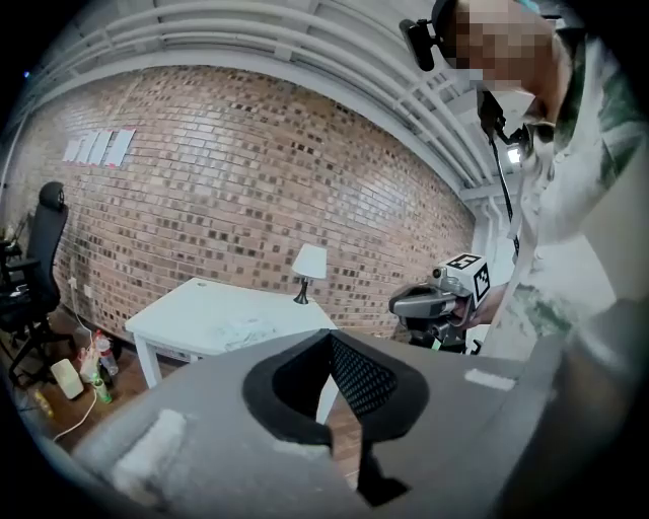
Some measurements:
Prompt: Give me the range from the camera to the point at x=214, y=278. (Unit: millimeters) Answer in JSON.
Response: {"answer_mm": 799}

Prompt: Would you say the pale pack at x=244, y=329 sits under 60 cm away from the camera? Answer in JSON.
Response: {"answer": true}

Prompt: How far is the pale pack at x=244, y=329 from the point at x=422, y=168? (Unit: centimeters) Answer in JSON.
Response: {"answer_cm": 196.4}

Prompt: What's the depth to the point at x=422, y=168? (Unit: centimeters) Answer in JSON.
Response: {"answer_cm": 133.9}

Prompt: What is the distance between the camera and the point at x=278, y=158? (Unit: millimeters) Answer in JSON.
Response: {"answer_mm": 853}

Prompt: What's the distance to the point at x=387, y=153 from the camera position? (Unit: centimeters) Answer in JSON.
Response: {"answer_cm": 115.4}

